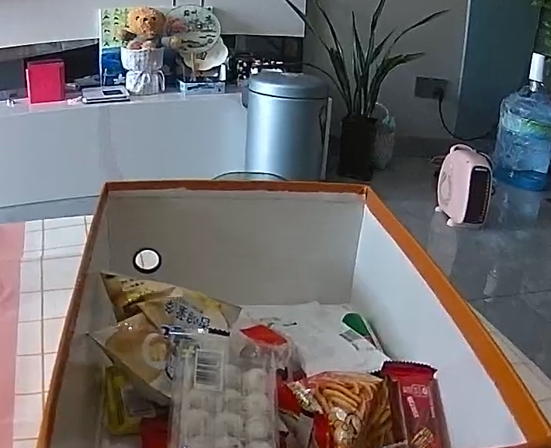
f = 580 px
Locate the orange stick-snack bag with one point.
(343, 414)

